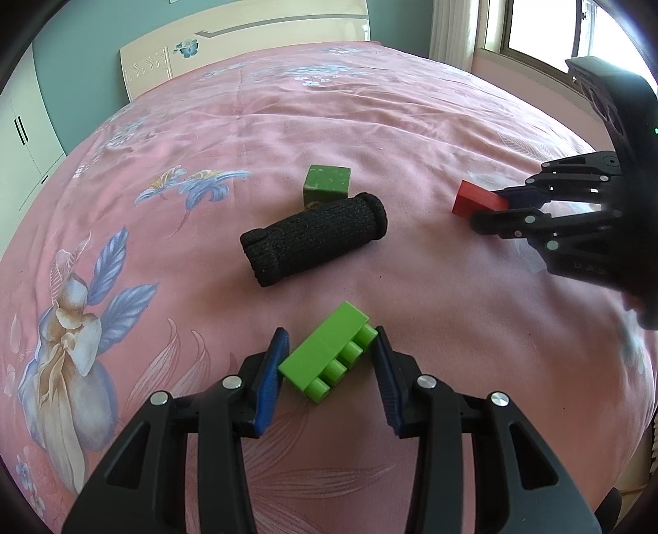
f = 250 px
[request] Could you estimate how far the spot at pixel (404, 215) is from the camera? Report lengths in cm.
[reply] 17.6 cm.
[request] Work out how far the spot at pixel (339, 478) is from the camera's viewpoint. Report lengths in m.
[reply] 0.081 m.
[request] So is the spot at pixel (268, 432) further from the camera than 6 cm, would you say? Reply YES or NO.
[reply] YES.
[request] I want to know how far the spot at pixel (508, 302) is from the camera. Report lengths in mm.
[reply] 128 mm.
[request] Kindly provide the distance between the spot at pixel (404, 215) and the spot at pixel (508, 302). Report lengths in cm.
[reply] 9.6 cm.
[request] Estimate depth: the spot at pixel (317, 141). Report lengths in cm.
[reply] 23.9 cm.
